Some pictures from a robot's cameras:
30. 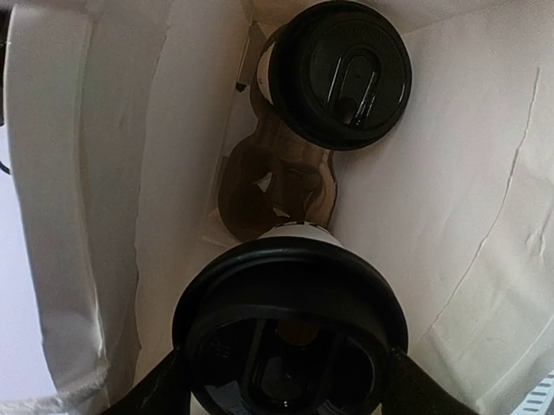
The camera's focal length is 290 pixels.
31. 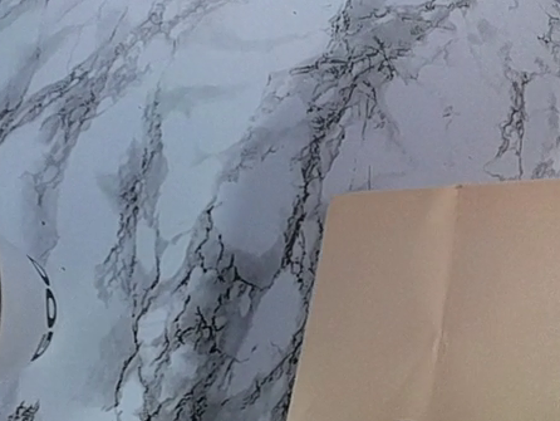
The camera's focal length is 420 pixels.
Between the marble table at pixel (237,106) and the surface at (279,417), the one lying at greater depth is the marble table at pixel (237,106).
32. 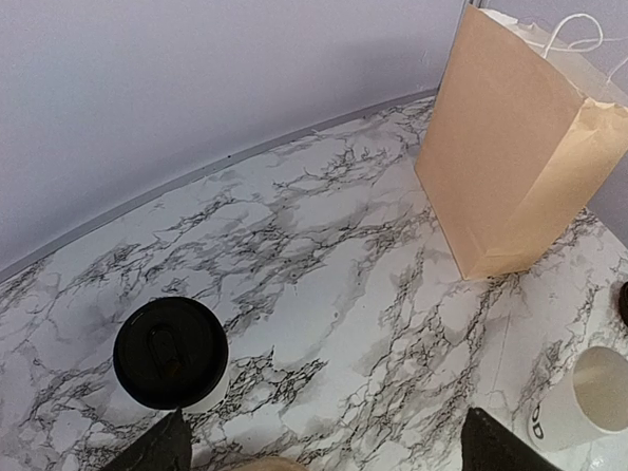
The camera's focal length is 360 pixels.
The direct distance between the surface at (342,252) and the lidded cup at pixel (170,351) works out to twenty-six centimetres.
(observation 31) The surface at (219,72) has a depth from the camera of twenty-six centimetres.
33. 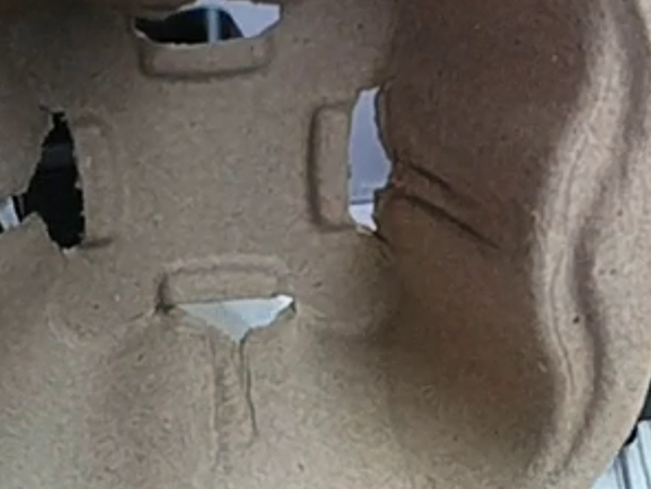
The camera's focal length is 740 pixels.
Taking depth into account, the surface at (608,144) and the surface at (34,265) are eight centimetres apart.
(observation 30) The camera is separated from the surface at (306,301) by eight centimetres.
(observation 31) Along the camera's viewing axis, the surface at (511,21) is thirty-three centimetres out.
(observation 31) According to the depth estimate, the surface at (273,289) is twenty-three centimetres from the camera.
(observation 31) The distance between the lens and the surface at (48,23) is twenty-five centimetres.
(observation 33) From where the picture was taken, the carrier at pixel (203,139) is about eleven centimetres away.
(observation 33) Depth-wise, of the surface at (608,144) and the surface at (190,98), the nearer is the surface at (608,144).
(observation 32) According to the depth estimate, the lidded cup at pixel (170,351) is twenty-three centimetres from the camera.
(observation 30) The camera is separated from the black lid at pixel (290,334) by nine centimetres.
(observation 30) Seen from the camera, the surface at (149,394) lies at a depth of six centimetres.
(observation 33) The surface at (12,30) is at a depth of nine centimetres.
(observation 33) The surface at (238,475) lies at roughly ten centimetres from the camera.
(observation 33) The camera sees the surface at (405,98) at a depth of ten centimetres.
